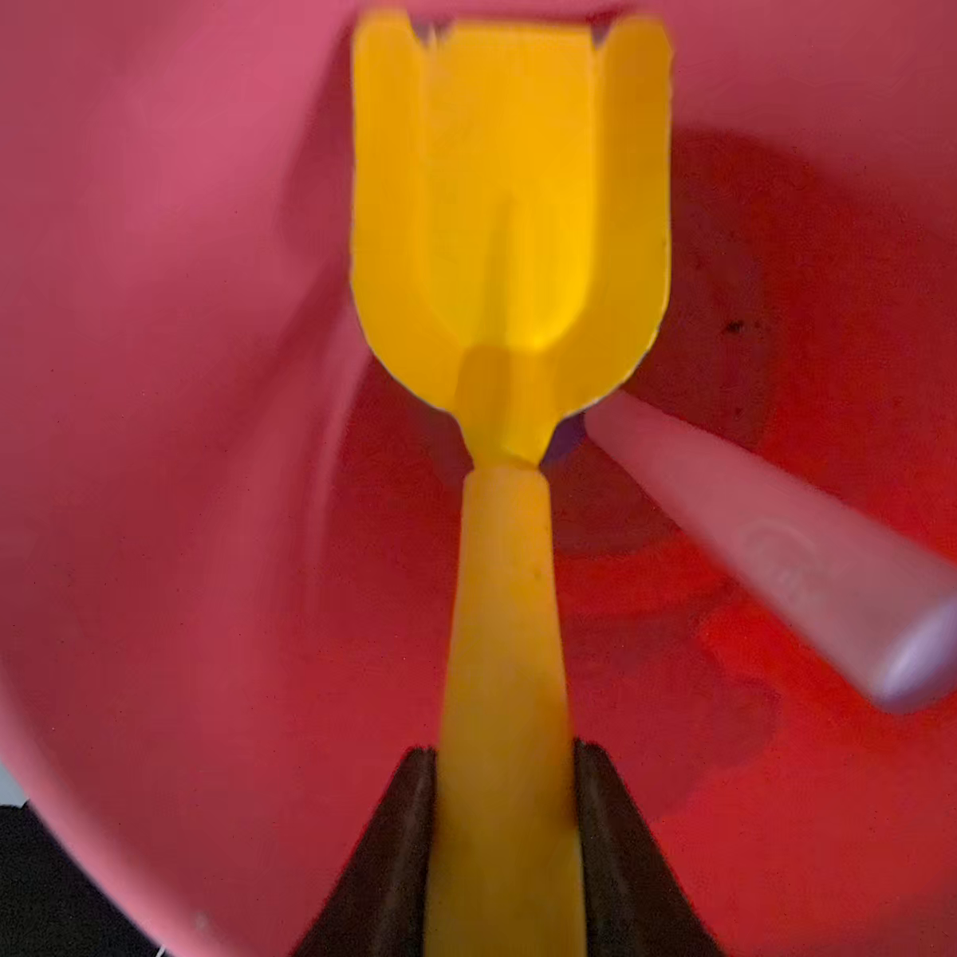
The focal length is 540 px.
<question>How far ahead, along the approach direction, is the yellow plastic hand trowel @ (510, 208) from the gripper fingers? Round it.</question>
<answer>about 7 centimeters</answer>
